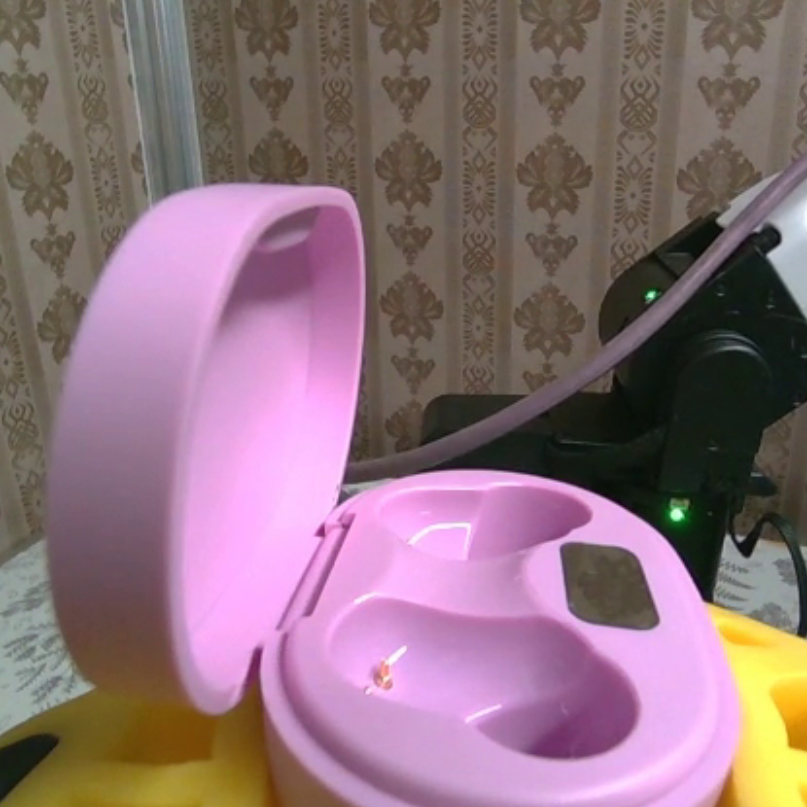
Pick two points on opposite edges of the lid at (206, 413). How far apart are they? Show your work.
True span ≈ 3.8 cm
Opposite edges: (146, 695), (255, 185)
Span in the image = sqrt((255 - 146)^2 + (695 - 185)^2) = 522 px
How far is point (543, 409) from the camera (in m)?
0.29
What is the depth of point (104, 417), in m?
0.05
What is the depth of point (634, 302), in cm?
28.3
